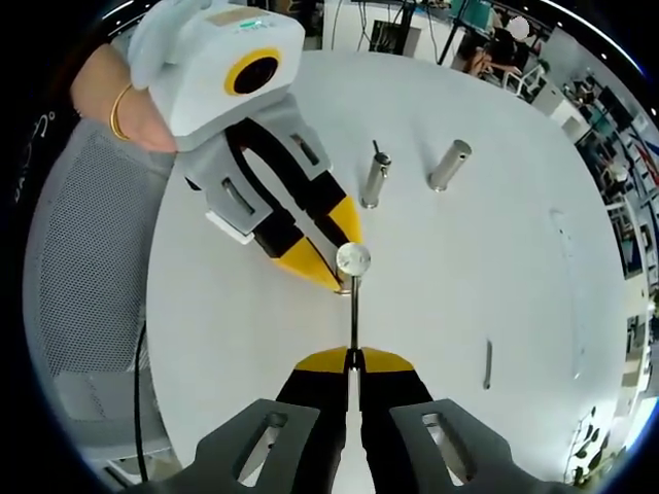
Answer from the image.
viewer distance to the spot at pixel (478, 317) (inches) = 7.0
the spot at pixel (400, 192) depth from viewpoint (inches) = 8.4
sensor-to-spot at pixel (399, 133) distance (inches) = 9.7
